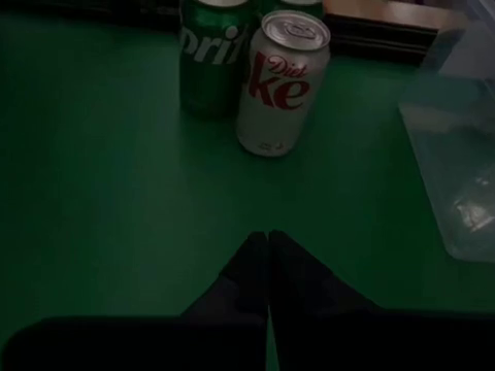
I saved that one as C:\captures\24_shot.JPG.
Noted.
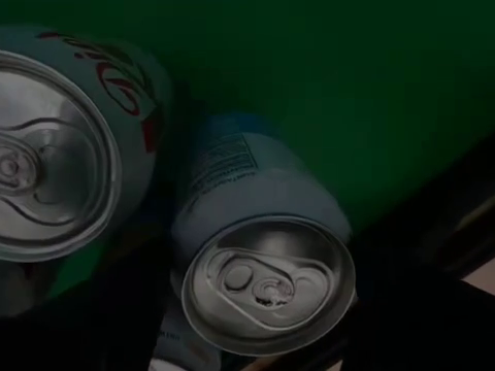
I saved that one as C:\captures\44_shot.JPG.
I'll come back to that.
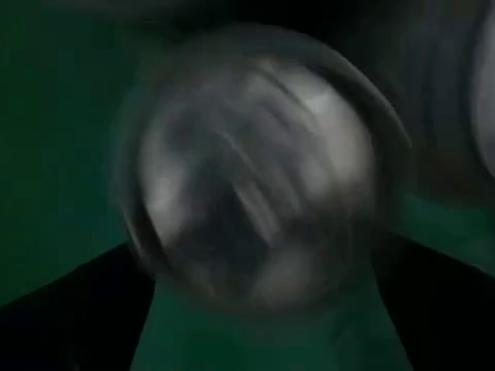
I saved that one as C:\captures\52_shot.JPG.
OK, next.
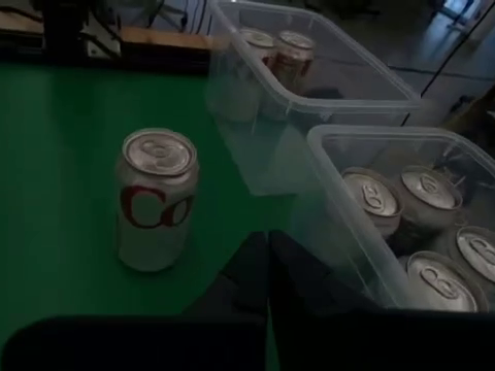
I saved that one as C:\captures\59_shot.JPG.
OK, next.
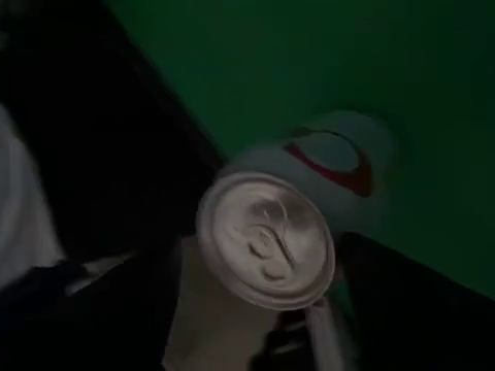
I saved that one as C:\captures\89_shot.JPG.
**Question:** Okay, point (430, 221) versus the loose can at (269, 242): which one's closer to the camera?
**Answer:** The loose can at (269, 242).

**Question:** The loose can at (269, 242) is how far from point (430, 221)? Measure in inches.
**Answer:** 5.5 in.

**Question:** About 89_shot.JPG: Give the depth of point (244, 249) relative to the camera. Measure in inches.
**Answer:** 4.8 in.

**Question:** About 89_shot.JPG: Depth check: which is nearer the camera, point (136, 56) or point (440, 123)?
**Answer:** Point (440, 123).

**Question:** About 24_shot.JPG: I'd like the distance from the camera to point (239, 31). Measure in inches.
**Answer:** 11.2 in.

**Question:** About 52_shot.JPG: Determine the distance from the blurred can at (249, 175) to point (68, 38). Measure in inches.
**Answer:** 5.9 in.

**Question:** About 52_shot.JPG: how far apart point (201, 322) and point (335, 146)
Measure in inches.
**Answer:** 7.9 in.

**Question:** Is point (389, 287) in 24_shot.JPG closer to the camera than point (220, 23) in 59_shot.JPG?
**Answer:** Yes.

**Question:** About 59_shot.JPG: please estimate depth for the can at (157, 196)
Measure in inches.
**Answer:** 9.5 in.

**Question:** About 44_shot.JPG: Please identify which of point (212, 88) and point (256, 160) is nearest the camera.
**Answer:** Point (256, 160).

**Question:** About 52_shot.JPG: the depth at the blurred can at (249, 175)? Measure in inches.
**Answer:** 2.8 in.

